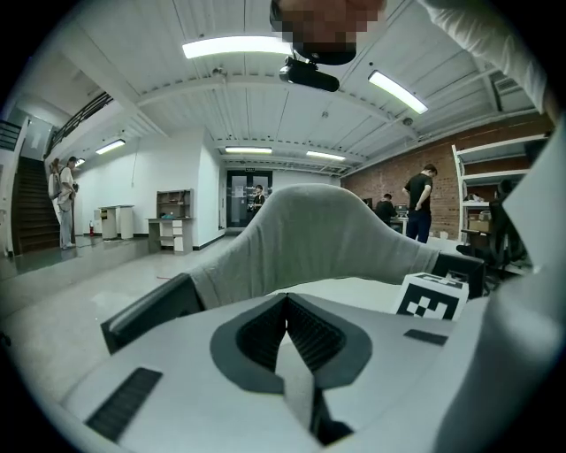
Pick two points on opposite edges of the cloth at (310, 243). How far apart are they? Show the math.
True size ≈ 25.8 cm
Opposite edges: (303, 185), (316, 280)
Size in the image = √((316 − 303)² + (280 − 185)²) = 96 px
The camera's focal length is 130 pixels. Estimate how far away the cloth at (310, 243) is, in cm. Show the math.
Depth = focal length × true size ÷ size in the image = 130 × 25.8 ÷ 96 = 34.9 cm
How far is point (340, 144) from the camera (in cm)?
329.0
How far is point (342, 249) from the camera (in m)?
0.331
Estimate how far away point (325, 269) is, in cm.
32.9
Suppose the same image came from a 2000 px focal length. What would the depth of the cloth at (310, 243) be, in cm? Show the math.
Depth = focal length × true size ÷ size in the image = 2000 × 25.8 ÷ 96 = 537.5 cm
